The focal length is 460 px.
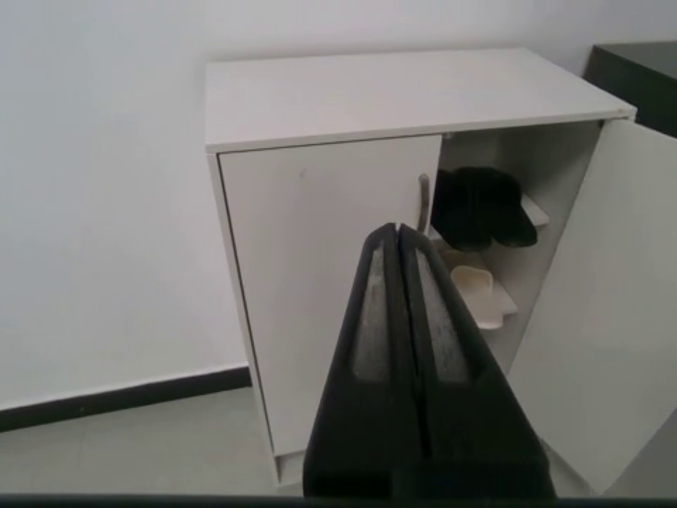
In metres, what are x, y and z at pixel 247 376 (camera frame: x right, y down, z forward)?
(-0.241, 0.325, 1.233)

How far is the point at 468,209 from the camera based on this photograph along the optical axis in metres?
0.806

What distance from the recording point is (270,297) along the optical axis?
0.654 meters

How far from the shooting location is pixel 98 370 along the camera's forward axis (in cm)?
111.4

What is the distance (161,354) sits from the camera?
1.132 metres

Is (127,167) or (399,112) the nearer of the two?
(399,112)

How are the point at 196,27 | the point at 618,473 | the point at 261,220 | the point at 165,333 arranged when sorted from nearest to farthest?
1. the point at 261,220
2. the point at 196,27
3. the point at 618,473
4. the point at 165,333

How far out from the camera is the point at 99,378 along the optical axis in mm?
1135

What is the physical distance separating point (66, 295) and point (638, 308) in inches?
42.73

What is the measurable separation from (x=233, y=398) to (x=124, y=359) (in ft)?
0.953

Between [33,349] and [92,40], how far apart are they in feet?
2.278

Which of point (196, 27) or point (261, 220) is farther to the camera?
point (196, 27)

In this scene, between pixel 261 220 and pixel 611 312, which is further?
pixel 611 312

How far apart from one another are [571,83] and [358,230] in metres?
0.399

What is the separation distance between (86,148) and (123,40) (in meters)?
0.196

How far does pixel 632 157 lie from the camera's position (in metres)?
0.639

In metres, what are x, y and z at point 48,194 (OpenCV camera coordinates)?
(-0.508, -0.105, 0.830)

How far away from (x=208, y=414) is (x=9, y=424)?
0.468m

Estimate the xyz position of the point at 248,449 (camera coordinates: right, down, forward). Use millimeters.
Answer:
(-221, 484, 1142)

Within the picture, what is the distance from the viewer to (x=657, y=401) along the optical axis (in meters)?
0.785

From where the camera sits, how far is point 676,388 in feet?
2.460

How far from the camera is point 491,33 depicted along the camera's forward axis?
0.820 metres

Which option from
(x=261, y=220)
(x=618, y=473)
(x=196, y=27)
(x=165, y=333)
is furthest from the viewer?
(x=165, y=333)
